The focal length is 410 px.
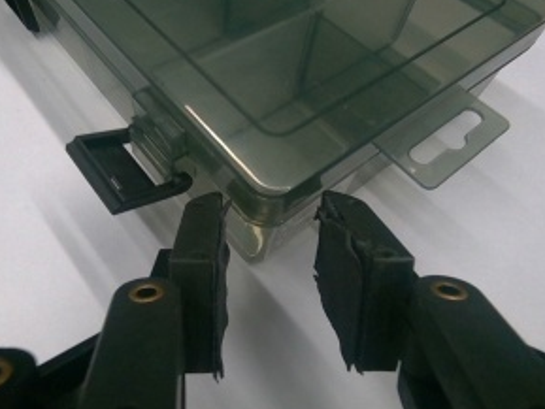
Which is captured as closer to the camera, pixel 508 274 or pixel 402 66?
pixel 402 66

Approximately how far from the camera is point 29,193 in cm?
13.4

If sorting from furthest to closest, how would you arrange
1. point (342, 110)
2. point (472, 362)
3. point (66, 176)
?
point (66, 176)
point (342, 110)
point (472, 362)

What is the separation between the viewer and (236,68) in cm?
11.5

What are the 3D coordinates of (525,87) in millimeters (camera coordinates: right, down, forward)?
(115, -54, 197)

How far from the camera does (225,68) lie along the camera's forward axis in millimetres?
114

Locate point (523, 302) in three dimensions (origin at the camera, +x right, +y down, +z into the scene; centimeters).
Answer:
(8.1, 3.2, 14.1)

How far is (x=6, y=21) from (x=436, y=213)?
0.203 m

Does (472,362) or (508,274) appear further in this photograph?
(508,274)

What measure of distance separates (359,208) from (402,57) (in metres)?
0.062

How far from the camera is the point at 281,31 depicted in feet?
0.420

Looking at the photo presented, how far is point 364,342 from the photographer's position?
7.5cm

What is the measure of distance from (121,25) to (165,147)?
0.138 ft

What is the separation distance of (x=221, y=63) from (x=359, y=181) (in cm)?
6.4

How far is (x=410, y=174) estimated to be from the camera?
11.6 centimetres

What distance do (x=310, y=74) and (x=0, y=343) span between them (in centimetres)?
11.7

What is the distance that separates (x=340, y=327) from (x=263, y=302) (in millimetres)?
48

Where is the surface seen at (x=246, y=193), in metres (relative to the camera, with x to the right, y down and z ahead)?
(-0.006, -0.003, 0.098)

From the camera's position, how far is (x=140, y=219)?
0.446ft

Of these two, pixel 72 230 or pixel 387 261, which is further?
pixel 72 230

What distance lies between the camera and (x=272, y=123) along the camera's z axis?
105mm

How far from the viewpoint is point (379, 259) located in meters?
0.073

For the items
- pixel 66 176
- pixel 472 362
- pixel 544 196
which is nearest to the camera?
pixel 472 362
